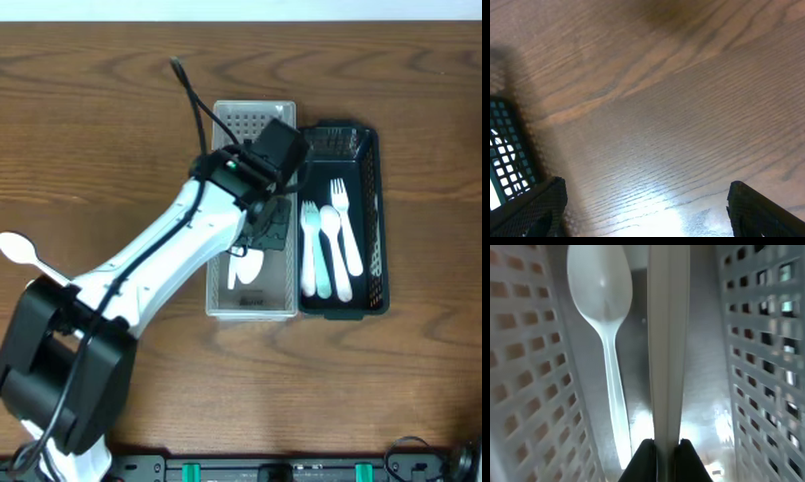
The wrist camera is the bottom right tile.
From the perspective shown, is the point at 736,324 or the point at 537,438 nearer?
the point at 537,438

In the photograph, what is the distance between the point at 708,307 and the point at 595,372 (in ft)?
0.277

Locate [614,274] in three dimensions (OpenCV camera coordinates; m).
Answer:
(-0.020, -0.053, 0.152)

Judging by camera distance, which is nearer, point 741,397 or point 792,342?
point 792,342

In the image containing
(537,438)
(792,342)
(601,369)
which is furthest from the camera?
(601,369)

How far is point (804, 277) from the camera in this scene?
0.264 feet

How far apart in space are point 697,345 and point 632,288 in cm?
5.5

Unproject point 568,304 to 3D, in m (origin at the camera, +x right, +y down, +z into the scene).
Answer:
(-0.049, -0.037, 0.158)

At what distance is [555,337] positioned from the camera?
0.148 m

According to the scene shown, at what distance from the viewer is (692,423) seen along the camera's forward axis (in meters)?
0.178

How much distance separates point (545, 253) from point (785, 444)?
0.542ft

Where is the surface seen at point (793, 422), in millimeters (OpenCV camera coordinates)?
(62, 25, 101)

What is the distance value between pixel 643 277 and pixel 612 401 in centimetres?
8.4

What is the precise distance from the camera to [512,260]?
11.8 cm

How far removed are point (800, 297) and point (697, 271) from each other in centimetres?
8.0

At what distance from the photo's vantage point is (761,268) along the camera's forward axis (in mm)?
107

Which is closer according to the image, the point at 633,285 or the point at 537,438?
the point at 537,438

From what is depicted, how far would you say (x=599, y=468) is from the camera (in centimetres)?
18.1

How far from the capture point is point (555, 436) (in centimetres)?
13.3

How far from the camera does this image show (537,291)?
0.136 m

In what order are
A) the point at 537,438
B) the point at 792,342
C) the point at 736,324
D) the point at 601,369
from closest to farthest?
the point at 792,342 < the point at 537,438 < the point at 736,324 < the point at 601,369

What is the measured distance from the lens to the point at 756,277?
0.365 feet
